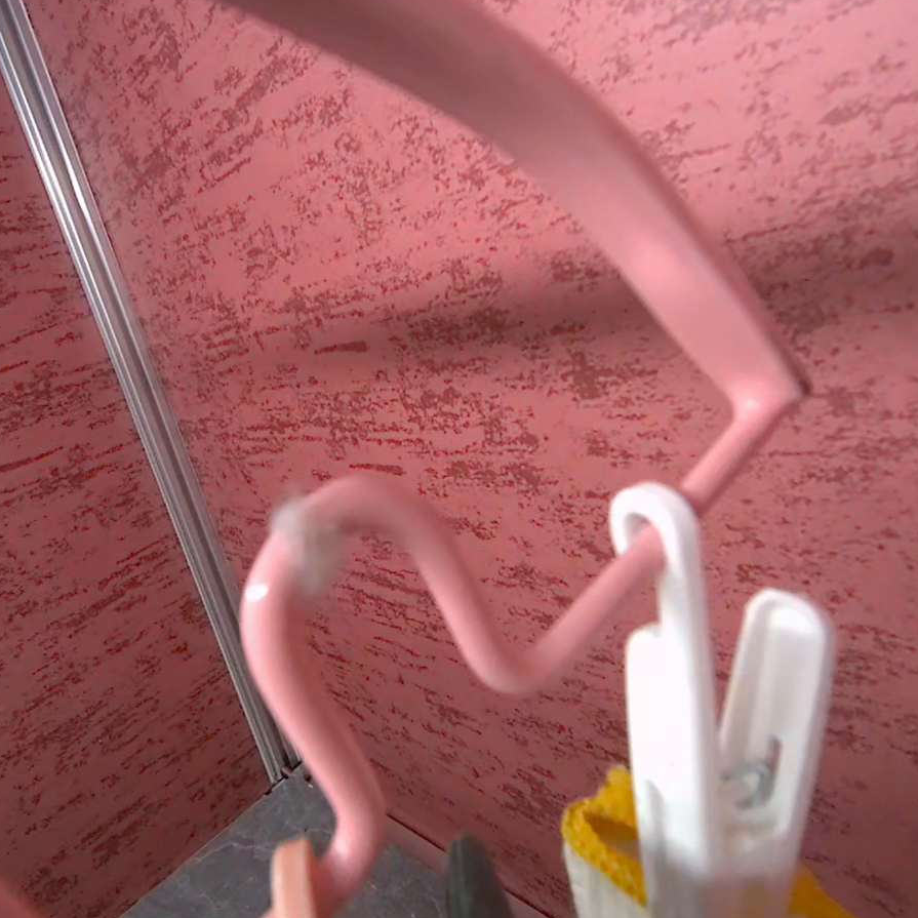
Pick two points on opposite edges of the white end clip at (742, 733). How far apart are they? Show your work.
Actual size ≈ 2.6 cm
Endpoints: (629, 743), (824, 727)
Size in pixels = √((824 - 629)² + (743 - 727)²) = 196 px
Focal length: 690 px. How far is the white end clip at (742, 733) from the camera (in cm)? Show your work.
Distance from the camera = focal length · actual size / size in pixels = 690 · 2.6 / 196 = 9.2 cm
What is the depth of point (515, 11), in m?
0.31
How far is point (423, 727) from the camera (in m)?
0.63
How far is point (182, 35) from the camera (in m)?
0.49
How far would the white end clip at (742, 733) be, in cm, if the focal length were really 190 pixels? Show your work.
Distance from the camera = focal length · actual size / size in pixels = 190 · 2.6 / 196 = 2.5 cm
